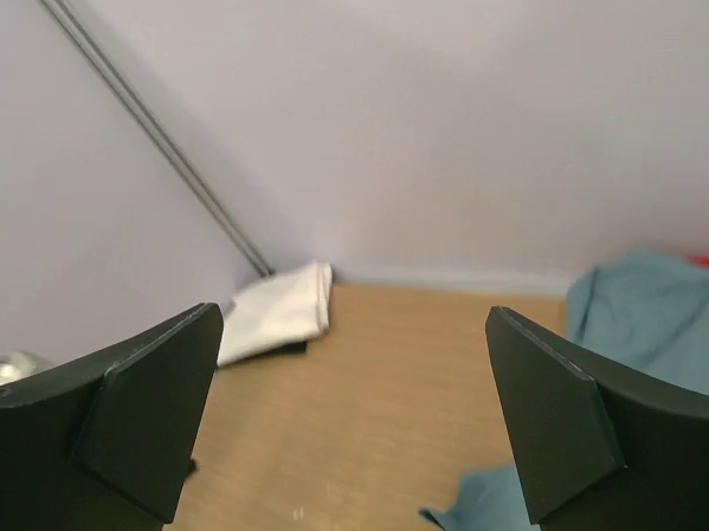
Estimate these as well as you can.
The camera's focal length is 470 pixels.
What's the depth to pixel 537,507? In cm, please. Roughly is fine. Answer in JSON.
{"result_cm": 11}
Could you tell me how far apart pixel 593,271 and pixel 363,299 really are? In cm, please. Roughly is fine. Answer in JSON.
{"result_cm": 43}
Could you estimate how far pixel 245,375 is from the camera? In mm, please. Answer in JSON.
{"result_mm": 923}
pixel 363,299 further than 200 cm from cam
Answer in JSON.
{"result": false}
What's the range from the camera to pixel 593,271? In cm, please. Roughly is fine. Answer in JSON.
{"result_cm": 65}
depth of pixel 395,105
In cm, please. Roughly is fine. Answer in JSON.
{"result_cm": 64}
